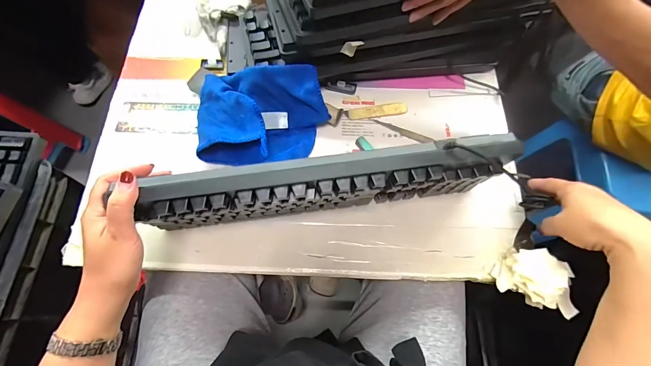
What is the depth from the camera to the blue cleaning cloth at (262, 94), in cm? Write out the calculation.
Opposite edges: (196, 116), (330, 116)
Physical size parallel to the image plane ≈ 19.6 cm
Size in the image = 330 − 196 = 134 px
Focal length ≈ 320 px
Distance = focal length × physical size ÷ size in the image = 320 × 19.6 ÷ 134 = 46.8 cm
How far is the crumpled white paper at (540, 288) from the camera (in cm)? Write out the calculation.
Opposite edges: (490, 271), (579, 312)
Physical size parallel to the image plane ≈ 12.2 cm
Size in the image = √((579 − 490)² + (312 − 271)²) = 98 px
Distance = focal length × physical size ÷ size in the image = 320 × 12.2 ÷ 98 = 39.8 cm
